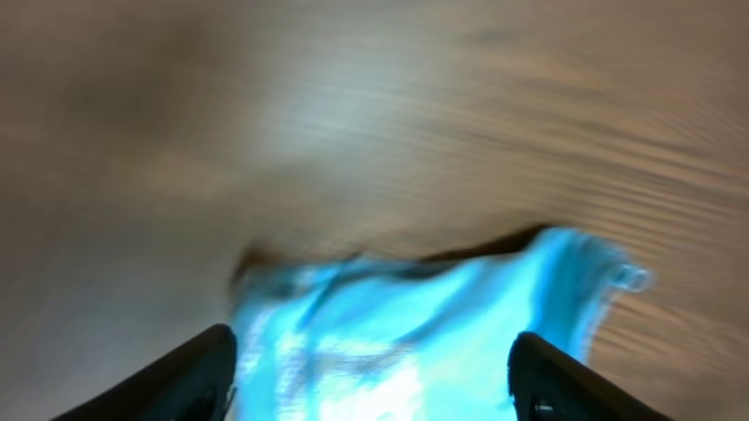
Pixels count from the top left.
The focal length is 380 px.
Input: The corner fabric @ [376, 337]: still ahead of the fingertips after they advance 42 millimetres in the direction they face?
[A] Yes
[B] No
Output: [A]
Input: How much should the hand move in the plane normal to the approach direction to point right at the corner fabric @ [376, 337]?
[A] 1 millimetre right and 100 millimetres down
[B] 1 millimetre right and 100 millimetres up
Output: [A]
